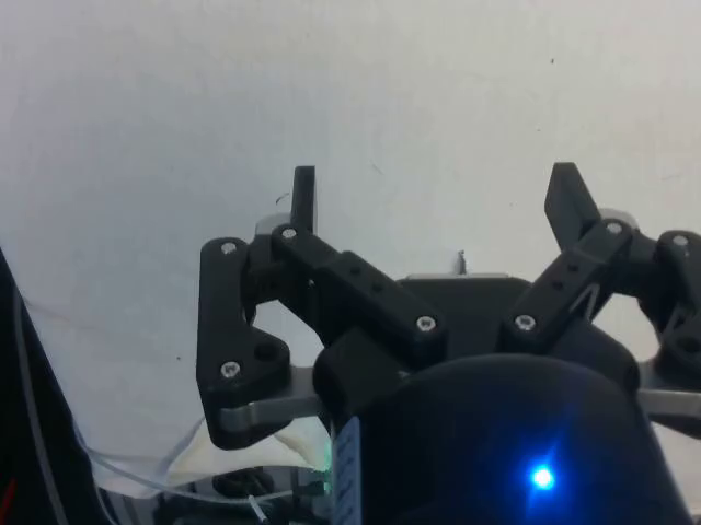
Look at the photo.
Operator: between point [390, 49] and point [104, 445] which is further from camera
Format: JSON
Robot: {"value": "point [104, 445]"}
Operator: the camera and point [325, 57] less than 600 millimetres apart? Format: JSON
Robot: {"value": true}
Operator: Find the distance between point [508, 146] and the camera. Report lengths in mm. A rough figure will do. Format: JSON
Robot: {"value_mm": 492}
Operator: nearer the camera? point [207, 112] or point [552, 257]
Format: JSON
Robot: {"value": "point [207, 112]"}
